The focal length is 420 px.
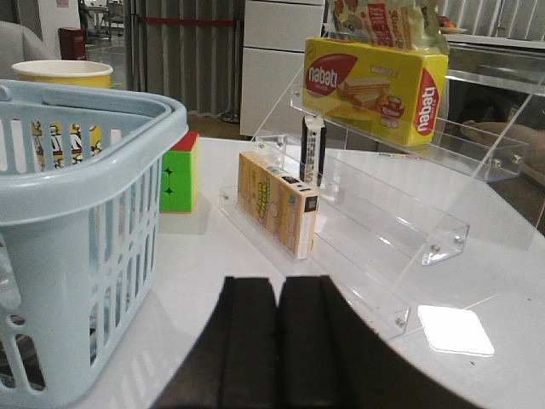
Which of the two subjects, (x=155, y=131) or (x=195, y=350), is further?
(x=155, y=131)

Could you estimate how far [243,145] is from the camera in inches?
34.56

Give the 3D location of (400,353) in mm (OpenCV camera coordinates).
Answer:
(115, 140, 373)

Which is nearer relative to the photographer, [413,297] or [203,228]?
[413,297]

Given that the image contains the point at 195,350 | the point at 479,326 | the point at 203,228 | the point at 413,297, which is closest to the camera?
the point at 195,350

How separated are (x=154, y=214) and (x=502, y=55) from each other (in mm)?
367

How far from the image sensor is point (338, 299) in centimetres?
9.9

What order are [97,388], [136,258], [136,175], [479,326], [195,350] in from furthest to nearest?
1. [479,326]
2. [136,258]
3. [97,388]
4. [136,175]
5. [195,350]

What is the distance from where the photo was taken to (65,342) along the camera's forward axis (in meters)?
0.27

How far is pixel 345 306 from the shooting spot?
96 millimetres

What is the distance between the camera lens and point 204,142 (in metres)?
0.87

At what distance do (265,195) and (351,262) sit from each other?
132mm

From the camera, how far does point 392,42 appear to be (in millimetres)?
489

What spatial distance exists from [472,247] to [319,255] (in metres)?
0.21

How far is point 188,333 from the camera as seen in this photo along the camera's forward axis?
0.37 meters

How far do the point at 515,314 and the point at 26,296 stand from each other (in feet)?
1.44

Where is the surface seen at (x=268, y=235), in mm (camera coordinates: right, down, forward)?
(-2, 52, 531)

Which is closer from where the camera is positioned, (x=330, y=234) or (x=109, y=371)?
(x=109, y=371)

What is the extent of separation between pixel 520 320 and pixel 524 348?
0.144ft

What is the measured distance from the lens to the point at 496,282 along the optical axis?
0.48 metres

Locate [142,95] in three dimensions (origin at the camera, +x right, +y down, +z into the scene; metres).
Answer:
(-0.116, -0.090, 0.384)

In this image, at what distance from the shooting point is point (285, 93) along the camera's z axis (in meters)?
0.60

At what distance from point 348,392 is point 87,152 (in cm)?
38.1
